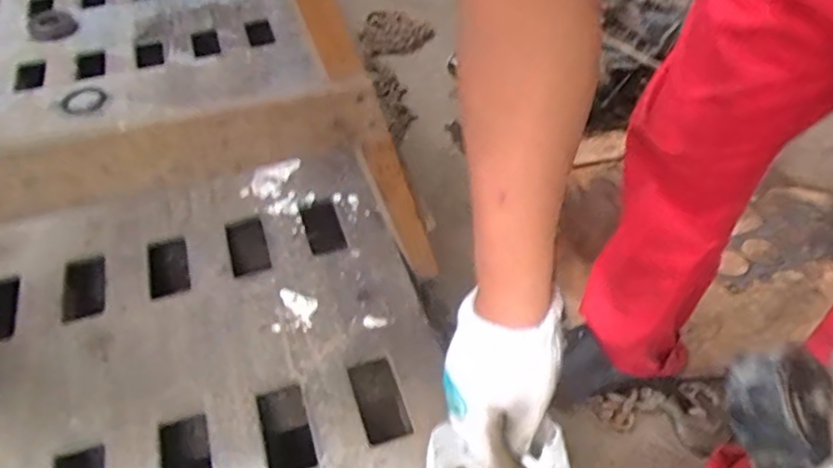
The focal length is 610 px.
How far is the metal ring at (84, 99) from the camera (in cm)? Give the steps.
Edges: (61, 108), (107, 94)
True size ~ 9.0 cm
Apparent size = sqrt((107 - 61)**2 + (108 - 94)**2) = 48 px
Distance from the camera = focal length * true size / apparent size = 610 * 9.0 / 48 = 114.4 cm
